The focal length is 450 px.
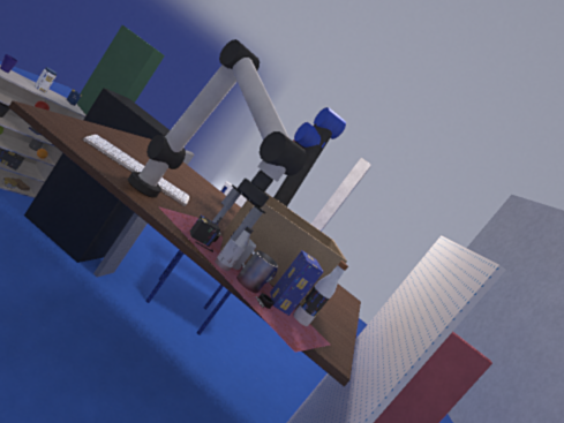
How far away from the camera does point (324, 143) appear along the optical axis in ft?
6.28

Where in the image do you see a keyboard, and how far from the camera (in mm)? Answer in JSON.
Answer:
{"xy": [133, 166], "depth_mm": 1646}

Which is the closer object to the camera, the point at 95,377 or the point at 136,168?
the point at 136,168

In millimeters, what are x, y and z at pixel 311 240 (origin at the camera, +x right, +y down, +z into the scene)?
(102, 98, 1520)

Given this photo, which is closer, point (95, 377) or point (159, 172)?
point (159, 172)

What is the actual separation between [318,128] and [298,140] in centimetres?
10.1

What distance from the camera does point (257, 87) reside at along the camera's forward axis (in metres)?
1.31

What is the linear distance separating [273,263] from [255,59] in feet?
2.14

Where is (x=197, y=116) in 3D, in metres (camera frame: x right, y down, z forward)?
(-0.276, -0.309, 1.455)

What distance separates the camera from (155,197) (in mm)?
1539

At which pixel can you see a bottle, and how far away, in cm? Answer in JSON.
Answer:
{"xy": [318, 295], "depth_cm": 138.1}

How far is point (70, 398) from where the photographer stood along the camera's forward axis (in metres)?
1.74

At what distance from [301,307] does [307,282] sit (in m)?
0.09

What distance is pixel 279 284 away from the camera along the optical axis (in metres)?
1.43

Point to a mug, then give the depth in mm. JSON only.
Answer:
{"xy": [257, 271], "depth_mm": 1339}

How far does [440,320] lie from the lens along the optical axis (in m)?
1.27

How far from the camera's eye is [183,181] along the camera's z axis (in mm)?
2040

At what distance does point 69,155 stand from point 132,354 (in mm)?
1199

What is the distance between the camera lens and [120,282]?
2737 millimetres
